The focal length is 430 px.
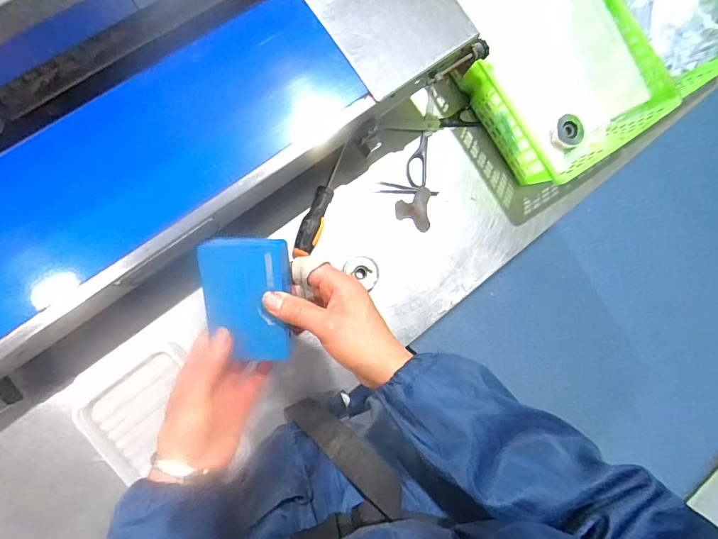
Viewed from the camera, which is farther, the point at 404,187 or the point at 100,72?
the point at 404,187

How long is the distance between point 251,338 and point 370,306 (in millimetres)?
108

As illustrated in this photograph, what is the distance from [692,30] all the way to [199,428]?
0.869 metres

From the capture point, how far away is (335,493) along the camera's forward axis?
36.9 cm

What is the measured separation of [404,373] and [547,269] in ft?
4.072

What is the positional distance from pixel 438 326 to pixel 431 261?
75.9 centimetres

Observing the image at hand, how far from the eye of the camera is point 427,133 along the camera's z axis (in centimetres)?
62.4

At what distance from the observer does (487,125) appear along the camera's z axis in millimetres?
623

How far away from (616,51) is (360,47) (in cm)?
38.0

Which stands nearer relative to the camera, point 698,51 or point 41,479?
point 41,479

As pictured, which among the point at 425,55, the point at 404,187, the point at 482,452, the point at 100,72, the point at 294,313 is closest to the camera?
the point at 482,452

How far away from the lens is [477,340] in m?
1.359

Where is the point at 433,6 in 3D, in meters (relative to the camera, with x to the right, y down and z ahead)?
(0.083, -0.291, 0.481)

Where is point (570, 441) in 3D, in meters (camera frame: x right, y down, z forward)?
(0.167, 0.135, 0.342)

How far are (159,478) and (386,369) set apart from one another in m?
0.196

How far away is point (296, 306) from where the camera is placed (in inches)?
13.75

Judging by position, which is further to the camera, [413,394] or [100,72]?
[100,72]

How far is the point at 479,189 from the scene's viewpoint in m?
0.628

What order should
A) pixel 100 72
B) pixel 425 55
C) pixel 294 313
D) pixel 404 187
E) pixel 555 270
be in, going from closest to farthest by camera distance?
1. pixel 294 313
2. pixel 100 72
3. pixel 425 55
4. pixel 404 187
5. pixel 555 270

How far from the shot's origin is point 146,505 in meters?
0.319

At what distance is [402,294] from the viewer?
0.603 m

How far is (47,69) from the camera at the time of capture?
38.8cm

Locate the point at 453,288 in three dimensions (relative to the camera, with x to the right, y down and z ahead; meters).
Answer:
(0.131, 0.026, 0.604)
